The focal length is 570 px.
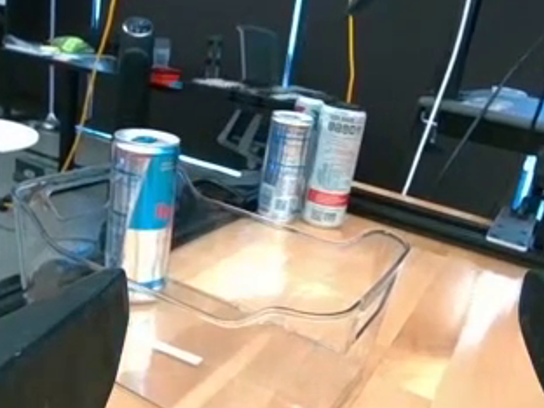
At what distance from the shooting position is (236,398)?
0.387 m

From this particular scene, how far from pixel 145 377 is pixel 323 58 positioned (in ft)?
8.592

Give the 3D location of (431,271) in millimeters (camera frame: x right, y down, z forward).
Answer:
(182, 77, 654)

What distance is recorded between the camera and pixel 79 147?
3103mm

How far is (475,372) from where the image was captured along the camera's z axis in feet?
1.538

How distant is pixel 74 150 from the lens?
2.982 meters

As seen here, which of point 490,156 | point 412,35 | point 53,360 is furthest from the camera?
point 412,35

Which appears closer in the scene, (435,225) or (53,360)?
(53,360)

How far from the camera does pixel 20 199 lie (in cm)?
38.4

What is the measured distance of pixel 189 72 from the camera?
9.388ft

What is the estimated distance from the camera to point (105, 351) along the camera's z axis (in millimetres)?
94

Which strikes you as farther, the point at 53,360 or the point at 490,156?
the point at 490,156

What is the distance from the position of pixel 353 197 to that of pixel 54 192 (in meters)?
0.508

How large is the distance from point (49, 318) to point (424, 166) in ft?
3.688

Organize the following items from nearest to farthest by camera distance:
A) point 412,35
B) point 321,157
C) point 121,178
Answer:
point 121,178 → point 321,157 → point 412,35

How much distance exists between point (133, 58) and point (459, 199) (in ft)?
5.180

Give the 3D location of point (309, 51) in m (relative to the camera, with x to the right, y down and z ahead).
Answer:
(0.187, -0.778, 2.879)

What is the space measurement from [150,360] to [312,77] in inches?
103.50

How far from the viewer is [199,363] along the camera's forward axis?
397 millimetres

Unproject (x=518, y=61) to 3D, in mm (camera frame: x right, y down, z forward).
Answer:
(501, -289, 1155)

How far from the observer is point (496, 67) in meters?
1.173

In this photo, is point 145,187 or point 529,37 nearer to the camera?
point 145,187

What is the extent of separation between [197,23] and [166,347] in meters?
2.681
